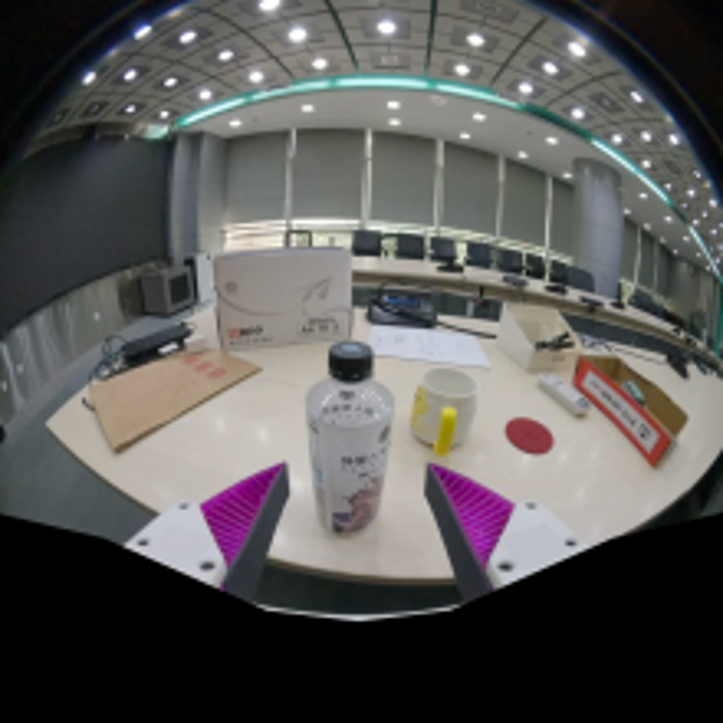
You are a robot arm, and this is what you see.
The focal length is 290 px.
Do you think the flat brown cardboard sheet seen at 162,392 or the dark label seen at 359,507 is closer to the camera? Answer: The dark label.
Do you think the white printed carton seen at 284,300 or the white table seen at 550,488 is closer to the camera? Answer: The white table.
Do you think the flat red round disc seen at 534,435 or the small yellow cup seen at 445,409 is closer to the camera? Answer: The small yellow cup.
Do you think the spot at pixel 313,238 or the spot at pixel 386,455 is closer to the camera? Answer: The spot at pixel 386,455.
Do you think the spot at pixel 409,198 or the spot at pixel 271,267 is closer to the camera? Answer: The spot at pixel 271,267.
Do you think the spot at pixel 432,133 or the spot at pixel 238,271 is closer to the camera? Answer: The spot at pixel 238,271.
